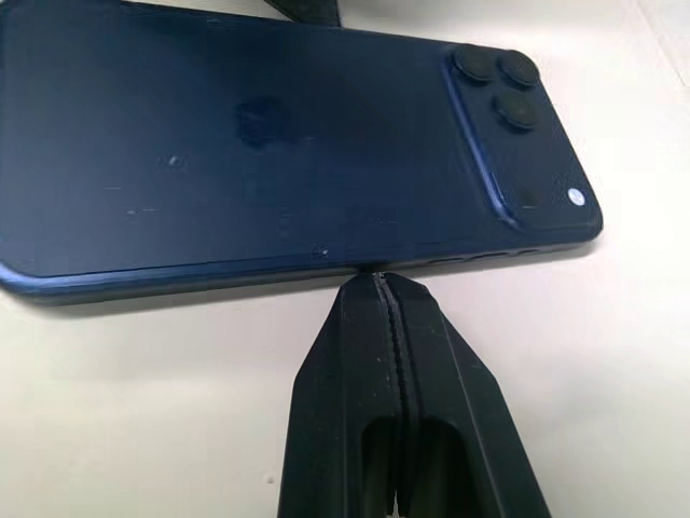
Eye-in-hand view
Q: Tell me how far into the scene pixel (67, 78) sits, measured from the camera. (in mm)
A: Around 89 millimeters.
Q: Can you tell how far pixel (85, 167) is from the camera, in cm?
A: It's roughly 8.4 centimeters from the lens.
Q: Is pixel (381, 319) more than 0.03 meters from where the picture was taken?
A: Yes
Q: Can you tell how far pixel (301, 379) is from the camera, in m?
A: About 0.064 meters.
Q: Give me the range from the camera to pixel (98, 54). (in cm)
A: The depth is 9.3 centimeters.
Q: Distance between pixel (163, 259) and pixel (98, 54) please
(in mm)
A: I get 50 millimeters.
